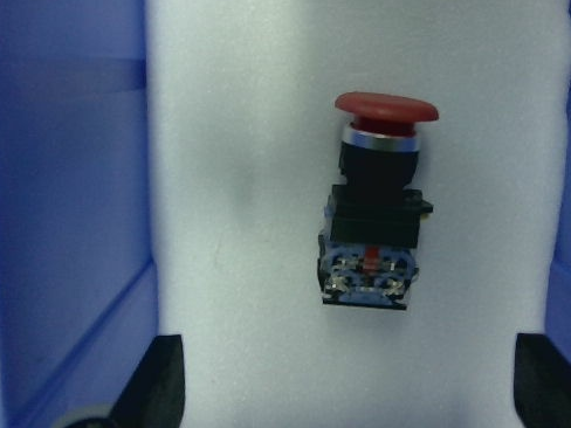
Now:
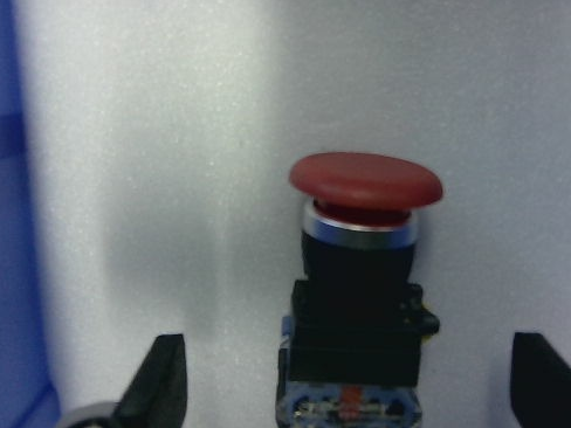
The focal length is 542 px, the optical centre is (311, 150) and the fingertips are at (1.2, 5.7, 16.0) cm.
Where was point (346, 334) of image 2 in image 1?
[370, 210]
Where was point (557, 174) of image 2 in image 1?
[520, 115]
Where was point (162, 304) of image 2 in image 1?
[235, 201]
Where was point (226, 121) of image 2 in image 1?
[288, 69]
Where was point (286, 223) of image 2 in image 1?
[327, 144]
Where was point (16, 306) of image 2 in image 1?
[133, 198]
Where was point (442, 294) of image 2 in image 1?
[436, 199]
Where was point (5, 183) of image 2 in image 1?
[131, 107]
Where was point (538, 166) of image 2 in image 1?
[507, 108]
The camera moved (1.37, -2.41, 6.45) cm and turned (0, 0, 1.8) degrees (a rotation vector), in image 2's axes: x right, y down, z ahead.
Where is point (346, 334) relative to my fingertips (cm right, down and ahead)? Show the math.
Same point in image 1: (370, 210)
Lens distortion: small
With the camera's turn undone = (370, 210) rotated by (0, 0, -1.8) degrees = (372, 208)
Shift in y = 208 - 334 = -126 px
Pixels from centre = 208 - 150 = 58 px
Depth = (focal length × move down - pixels from centre × move ahead) / shift = (542 × (-2.41) - 58 × 6.45) / (-126) = (-1306.22 - 374.1) / (-126) = -1680.32 / (-126) = 13.3 cm
Right of the camera = (x - centre x) × depth / focal length = (346 - 311) × 13.3 / 542 = 0.9 cm
Down from the camera = (y - centre y) × depth / focal length = (334 - 150) × 13.3 / 542 = 4.5 cm
From the fingertips = (right, down, depth) - fingertips = (0.9, 4.5, 13.3) - (1.2, 5.7, 16.0) = (-0.3, -1.2, -2.7) cm
Between the fingers? maybe
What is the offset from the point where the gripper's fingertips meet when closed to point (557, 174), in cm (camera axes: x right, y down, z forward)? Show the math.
Same point in image 1: (520, 115)
Lens distortion: small
With the camera's turn undone = (520, 115) rotated by (0, 0, -1.8) degrees = (519, 108)
Shift in y = 108 - 174 = -66 px
Pixels from centre = 108 - 150 = -42 px
Depth = (focal length × move down - pixels from centre × move ahead) / shift = (542 × (-2.41) - (-42) × 6.45) / (-66) = (-1306.22 - (-270.9)) / (-66) = -1035.32 / (-66) = 15.7 cm
Right of the camera = (x - centre x) × depth / focal length = (557 - 311) × 15.7 / 542 = 7.1 cm
Down from the camera = (y - centre y) × depth / focal length = (174 - 150) × 15.7 / 542 = 0.7 cm
From the fingertips = (right, down, depth) - fingertips = (7.1, 0.7, 15.7) - (1.2, 5.7, 16.0) = (5.9, -5.0, -0.3) cm
Between the fingers? no
